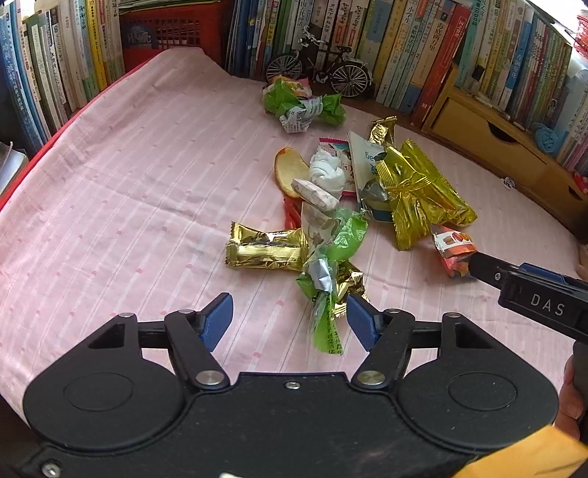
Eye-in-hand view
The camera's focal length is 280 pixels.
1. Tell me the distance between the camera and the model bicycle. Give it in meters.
0.395 m
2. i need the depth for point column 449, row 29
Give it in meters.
0.268 m
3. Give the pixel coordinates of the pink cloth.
column 128, row 176
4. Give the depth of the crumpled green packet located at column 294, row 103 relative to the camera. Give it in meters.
0.332 m
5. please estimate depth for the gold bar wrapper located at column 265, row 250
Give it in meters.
0.225 m
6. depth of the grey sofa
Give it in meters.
not in the image
